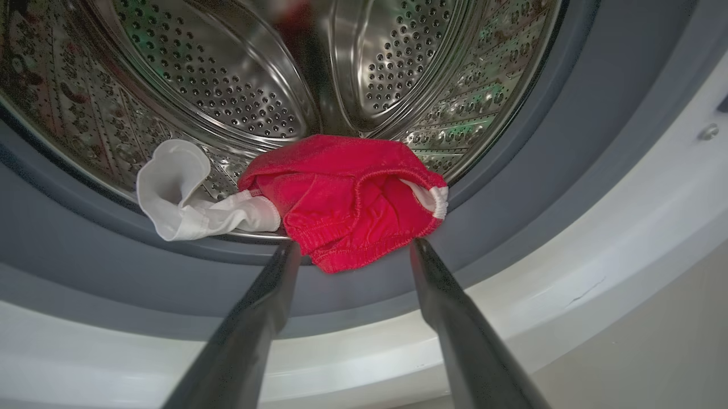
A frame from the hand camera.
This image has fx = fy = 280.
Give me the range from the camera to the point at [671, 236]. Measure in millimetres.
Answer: 155 mm
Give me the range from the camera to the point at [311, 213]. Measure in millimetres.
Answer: 209 mm
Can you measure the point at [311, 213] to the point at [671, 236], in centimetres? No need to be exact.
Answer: 23 cm
